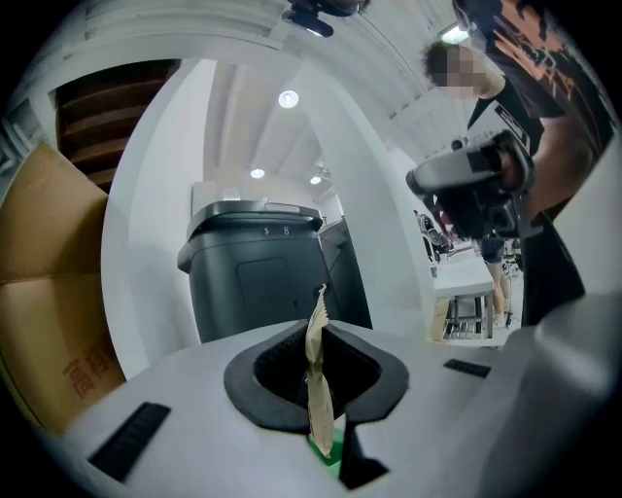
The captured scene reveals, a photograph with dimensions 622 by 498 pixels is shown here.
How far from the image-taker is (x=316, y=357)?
8.7cm

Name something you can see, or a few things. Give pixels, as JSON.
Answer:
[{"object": "cardboard box", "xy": [45, 292]}]

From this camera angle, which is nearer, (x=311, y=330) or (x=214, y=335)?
(x=311, y=330)

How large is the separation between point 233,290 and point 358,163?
2.107ft

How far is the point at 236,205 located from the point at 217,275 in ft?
0.624

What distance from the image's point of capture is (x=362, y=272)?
1.969 ft

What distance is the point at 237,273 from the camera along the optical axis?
35.6cm

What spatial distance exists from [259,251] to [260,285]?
9.8 cm

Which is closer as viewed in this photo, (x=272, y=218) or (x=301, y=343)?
(x=301, y=343)

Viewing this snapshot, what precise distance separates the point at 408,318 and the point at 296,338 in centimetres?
56.2

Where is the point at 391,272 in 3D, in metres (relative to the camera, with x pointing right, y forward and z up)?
(0.293, 0.503, -0.092)

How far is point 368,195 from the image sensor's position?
0.538 metres

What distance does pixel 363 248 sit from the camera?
586mm

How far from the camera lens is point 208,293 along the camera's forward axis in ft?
0.999

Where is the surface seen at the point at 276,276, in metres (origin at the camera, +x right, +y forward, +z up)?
(-0.106, 0.426, -0.086)

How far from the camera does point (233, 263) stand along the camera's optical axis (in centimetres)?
35.7

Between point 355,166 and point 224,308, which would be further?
point 355,166

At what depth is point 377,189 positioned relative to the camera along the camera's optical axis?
50.5cm
